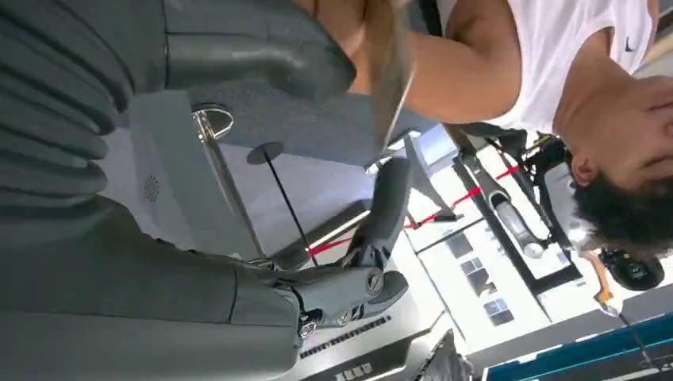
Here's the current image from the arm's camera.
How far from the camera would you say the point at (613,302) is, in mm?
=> 1527 millimetres
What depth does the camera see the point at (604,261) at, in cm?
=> 158.5 centimetres
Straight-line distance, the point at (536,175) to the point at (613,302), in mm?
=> 657 millimetres
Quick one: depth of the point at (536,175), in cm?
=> 162.7 centimetres
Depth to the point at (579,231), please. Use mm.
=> 1493 millimetres
